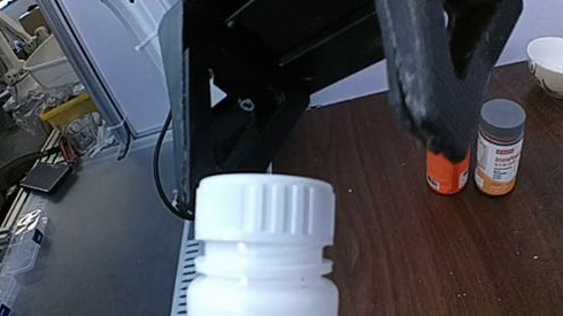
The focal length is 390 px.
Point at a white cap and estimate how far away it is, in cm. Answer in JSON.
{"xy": [239, 207], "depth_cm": 7.0}
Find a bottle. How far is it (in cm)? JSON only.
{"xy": [262, 303], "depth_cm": 6.5}
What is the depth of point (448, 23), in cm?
9.3
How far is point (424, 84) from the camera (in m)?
0.06
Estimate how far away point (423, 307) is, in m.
0.35
